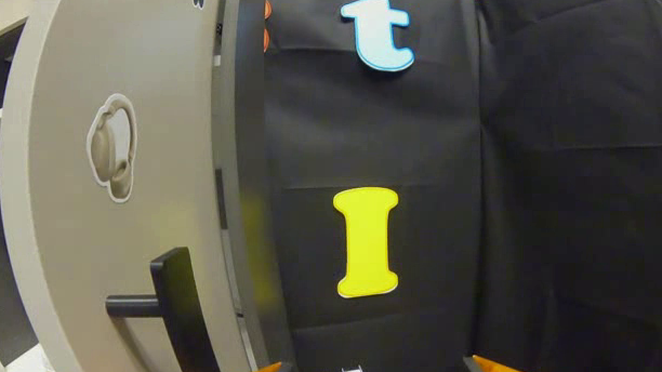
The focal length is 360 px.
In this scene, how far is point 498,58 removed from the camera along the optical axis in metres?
0.866

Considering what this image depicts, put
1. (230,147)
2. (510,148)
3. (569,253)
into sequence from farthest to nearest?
(510,148) > (569,253) > (230,147)

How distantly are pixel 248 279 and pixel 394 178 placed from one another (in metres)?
0.645

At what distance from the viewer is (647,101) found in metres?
0.423

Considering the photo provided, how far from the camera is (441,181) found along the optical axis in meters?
0.927

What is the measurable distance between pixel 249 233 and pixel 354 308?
2.122 ft

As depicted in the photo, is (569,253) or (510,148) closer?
(569,253)

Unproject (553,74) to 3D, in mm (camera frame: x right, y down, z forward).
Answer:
(516, -318, 664)

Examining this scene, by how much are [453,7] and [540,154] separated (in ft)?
2.095

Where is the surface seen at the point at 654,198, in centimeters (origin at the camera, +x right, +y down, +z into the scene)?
(57.7, 1.0, 42.0)

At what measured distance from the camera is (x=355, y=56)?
0.893m

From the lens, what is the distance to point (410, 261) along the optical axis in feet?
3.005

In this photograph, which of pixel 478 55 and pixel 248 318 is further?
pixel 478 55

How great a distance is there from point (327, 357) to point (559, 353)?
2.092ft

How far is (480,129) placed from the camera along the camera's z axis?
3.109ft

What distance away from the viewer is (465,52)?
0.945 meters

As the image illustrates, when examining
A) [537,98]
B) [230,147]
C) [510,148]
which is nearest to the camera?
[230,147]

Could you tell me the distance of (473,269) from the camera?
94.0 cm

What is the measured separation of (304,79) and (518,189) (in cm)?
65.0

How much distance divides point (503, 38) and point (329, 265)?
34.84 inches

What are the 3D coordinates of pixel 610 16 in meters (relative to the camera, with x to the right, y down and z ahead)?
(0.561, -0.426, 0.463)

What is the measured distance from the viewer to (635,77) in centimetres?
44.1

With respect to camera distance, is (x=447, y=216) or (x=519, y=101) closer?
(x=519, y=101)
